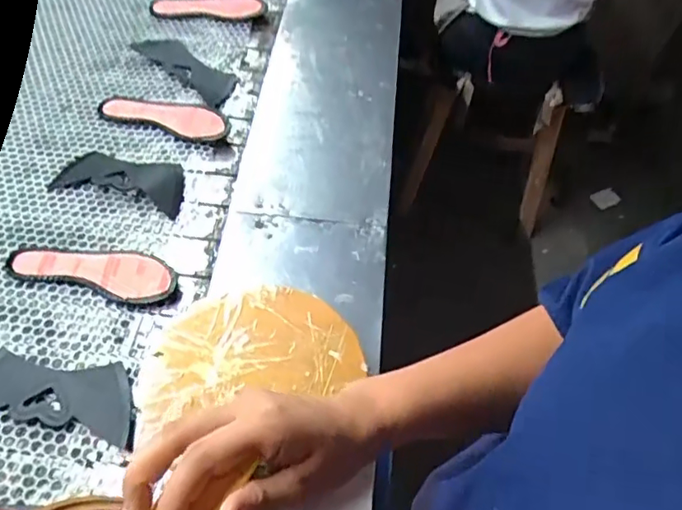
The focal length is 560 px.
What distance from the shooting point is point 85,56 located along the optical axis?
1.014 metres

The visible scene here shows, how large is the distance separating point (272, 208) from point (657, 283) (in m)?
0.646

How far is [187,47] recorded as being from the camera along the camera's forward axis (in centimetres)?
107.0

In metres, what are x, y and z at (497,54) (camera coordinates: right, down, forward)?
(0.360, -0.463, 1.293)

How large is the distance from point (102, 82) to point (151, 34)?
0.543 ft

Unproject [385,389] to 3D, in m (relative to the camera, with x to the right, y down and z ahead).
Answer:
(0.028, 0.086, 0.359)

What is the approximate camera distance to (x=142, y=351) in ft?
2.391

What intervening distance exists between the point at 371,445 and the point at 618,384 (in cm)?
14.2

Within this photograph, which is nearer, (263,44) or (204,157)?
(204,157)

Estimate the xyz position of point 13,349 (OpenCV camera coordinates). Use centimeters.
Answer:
(-41.9, 12.1, 71.6)

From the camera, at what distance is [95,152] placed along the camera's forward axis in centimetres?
91.4

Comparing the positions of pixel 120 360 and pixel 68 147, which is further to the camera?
pixel 68 147

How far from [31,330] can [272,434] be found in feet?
1.906

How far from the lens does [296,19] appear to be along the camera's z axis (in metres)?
1.149

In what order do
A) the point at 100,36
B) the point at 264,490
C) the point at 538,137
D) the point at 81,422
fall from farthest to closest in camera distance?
the point at 538,137
the point at 100,36
the point at 81,422
the point at 264,490

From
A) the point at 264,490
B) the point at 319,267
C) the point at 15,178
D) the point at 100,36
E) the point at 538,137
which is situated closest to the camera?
the point at 264,490

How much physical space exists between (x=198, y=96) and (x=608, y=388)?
0.883 m

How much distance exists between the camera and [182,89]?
0.996m

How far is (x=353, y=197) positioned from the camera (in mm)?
856

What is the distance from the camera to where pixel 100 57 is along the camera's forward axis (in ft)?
3.361

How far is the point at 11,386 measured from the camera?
684mm

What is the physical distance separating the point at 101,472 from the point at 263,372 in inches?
8.96

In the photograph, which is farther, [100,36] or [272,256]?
[100,36]
